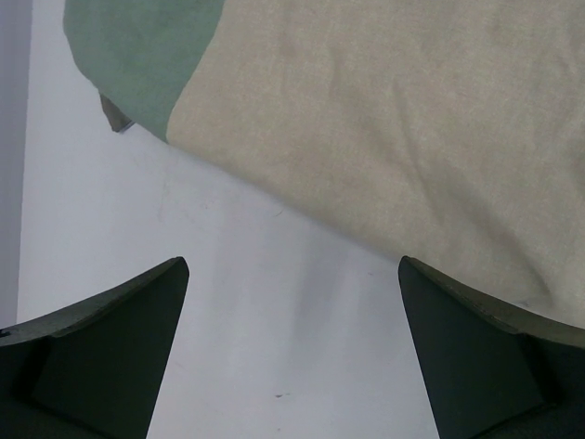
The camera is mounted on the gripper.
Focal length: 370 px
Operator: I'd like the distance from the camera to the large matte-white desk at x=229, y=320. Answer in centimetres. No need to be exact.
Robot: 34 centimetres
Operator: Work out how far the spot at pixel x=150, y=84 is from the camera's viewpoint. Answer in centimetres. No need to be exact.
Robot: 30 centimetres
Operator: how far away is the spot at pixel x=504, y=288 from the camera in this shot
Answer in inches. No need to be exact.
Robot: 8 inches
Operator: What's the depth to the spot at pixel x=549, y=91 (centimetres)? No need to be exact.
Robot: 20 centimetres
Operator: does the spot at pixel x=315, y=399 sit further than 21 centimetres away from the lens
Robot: Yes
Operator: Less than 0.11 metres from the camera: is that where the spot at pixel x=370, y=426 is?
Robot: No
